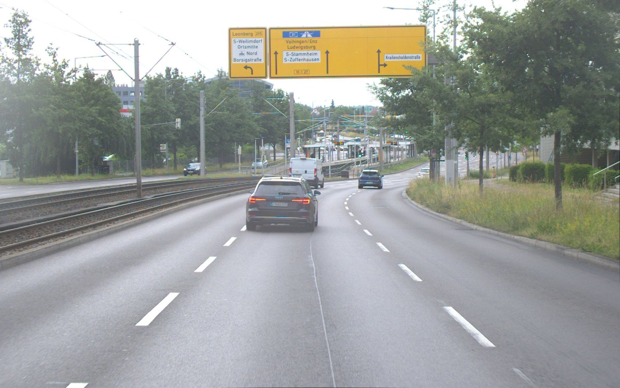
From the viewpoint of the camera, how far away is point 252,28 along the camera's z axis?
56.0 meters

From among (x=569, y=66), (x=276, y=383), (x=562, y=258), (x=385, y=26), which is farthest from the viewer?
(x=385, y=26)

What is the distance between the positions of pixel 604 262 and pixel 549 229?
221 inches

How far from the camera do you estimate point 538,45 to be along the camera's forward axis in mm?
26841

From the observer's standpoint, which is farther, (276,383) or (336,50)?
(336,50)

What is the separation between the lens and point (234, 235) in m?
26.0

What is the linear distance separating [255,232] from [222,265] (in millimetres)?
9380

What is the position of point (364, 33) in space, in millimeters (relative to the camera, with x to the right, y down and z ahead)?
(2823, -7826, 55689)

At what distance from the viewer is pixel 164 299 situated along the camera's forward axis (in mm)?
13216

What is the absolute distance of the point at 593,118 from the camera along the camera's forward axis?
26.8 metres

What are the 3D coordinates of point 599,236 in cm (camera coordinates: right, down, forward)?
(559, 89, 2118)

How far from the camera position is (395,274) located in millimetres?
16749

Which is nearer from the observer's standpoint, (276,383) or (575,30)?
(276,383)

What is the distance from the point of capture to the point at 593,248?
66.2 ft

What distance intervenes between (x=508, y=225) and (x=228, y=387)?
2191cm

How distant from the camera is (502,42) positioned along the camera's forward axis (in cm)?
2701

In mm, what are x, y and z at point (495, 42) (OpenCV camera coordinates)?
(4573, -3574, 26953)

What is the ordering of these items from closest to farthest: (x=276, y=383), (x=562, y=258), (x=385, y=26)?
(x=276, y=383) → (x=562, y=258) → (x=385, y=26)

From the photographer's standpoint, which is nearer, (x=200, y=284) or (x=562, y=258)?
(x=200, y=284)

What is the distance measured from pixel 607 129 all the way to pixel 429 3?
49698 millimetres

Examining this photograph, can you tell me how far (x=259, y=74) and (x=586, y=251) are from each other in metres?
37.5

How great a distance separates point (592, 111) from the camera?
26807 mm

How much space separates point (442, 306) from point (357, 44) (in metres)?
43.7
